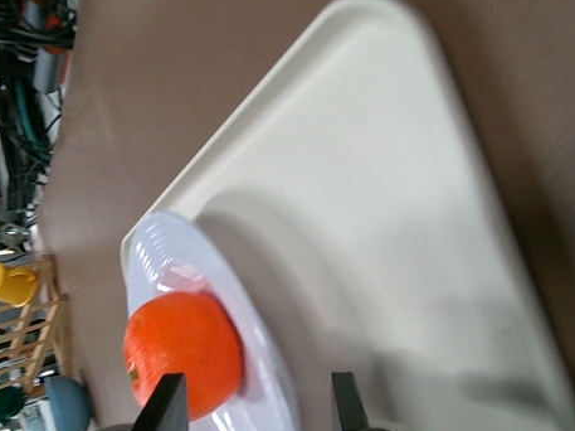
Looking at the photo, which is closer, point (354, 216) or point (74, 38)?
point (354, 216)

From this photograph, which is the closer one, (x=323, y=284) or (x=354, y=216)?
(x=354, y=216)

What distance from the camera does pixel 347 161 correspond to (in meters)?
0.19

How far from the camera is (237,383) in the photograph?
0.943 feet

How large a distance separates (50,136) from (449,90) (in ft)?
2.38

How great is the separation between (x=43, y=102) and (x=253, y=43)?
0.63m

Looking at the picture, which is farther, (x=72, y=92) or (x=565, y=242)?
(x=72, y=92)

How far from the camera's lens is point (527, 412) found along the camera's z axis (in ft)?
0.46

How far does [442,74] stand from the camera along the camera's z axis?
141mm

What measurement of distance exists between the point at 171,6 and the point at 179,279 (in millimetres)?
170

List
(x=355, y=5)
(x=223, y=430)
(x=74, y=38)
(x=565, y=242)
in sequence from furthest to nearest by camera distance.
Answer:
1. (x=74, y=38)
2. (x=223, y=430)
3. (x=355, y=5)
4. (x=565, y=242)

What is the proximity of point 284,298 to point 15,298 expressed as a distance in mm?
855

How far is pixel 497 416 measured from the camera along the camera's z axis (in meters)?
0.15

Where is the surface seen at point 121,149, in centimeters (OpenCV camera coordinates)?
(-14.9, -5.9, 43.7)

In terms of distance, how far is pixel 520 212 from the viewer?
0.14 metres

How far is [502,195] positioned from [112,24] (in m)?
0.36

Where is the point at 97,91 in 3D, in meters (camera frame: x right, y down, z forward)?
(-0.183, -0.120, 0.469)

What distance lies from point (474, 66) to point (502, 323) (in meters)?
0.07

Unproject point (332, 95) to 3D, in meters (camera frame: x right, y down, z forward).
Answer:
(0.017, -0.046, 0.185)

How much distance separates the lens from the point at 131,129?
404mm

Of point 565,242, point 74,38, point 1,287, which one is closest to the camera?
point 565,242

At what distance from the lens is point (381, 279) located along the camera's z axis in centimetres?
18.2

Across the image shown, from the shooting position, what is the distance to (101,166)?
1.664 feet
